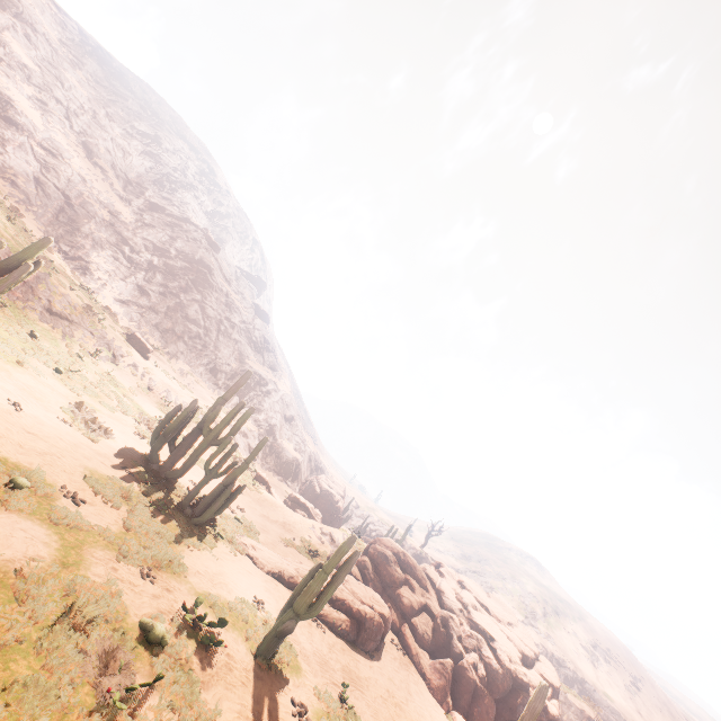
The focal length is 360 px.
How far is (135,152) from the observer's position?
203 ft

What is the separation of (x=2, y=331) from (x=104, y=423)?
6.62 meters

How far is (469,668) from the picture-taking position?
1630 centimetres

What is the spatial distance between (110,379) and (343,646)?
1956 centimetres

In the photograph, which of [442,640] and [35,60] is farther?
[35,60]

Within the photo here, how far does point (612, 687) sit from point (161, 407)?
70.8m

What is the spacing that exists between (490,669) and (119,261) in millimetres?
49576

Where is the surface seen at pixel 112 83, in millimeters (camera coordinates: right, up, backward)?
(-45693, 50874, -66312)

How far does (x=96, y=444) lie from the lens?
42.4 feet

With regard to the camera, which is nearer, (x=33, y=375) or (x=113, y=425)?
(x=33, y=375)

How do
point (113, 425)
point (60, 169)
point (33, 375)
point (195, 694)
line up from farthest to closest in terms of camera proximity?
point (60, 169) → point (113, 425) → point (33, 375) → point (195, 694)

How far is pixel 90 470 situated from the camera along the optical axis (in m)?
10.8

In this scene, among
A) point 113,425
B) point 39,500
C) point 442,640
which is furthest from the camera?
point 442,640

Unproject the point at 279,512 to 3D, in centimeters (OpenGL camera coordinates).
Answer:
(-539, -1015, -2414)

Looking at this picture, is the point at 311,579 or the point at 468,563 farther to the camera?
the point at 468,563

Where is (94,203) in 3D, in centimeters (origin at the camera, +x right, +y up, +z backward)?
(-3164, 1866, -4281)

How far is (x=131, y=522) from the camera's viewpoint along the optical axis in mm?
9664

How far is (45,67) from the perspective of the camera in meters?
50.1

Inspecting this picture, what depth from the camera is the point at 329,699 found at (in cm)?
951

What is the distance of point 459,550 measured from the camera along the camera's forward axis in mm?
71562

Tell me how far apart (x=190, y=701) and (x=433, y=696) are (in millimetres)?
13811

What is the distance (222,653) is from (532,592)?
242ft

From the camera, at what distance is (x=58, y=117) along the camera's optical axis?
47.3 m
